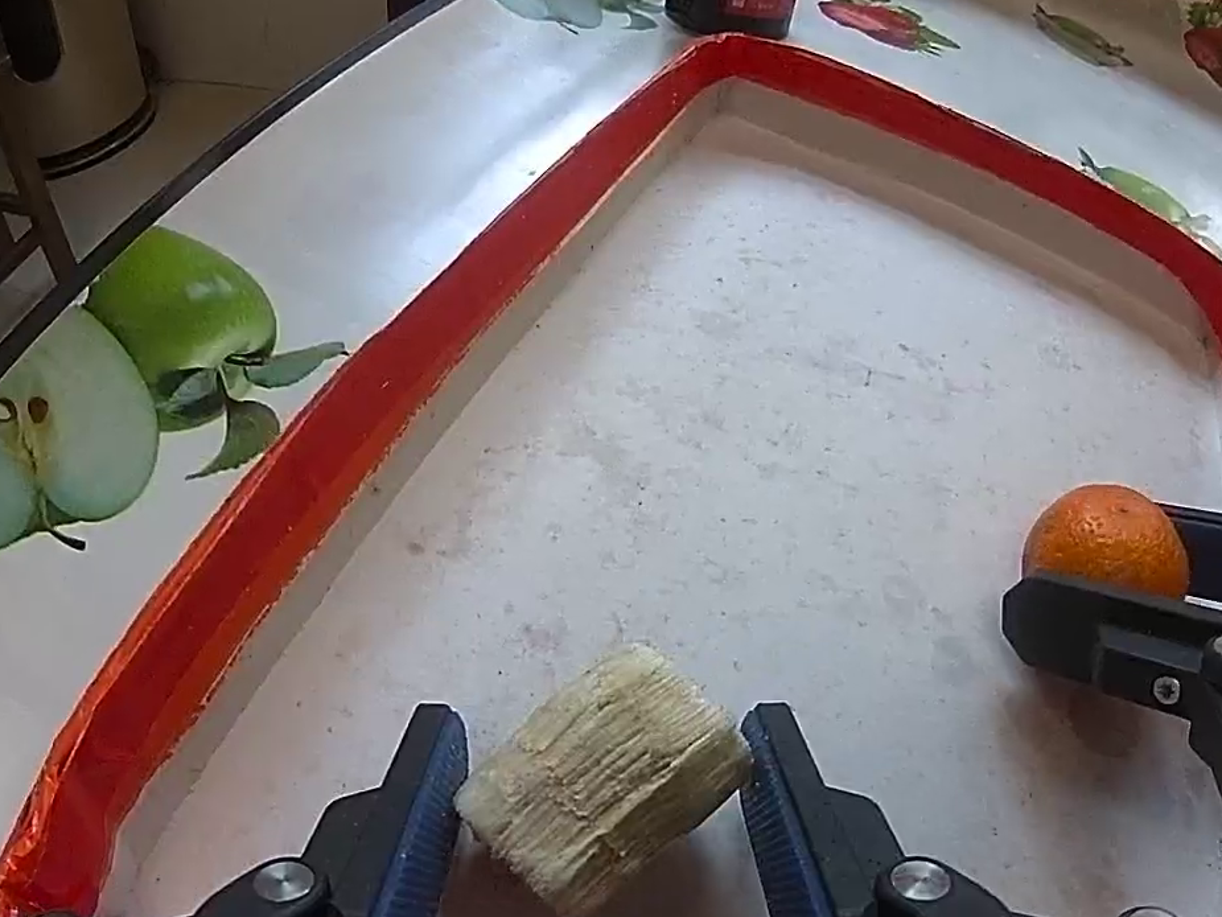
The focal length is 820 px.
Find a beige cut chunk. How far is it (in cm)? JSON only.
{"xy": [622, 760], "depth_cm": 10.6}
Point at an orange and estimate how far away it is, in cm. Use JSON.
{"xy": [1106, 534], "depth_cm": 13.2}
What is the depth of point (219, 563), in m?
0.12
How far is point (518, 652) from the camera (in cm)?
14.1
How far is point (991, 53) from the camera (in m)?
0.35
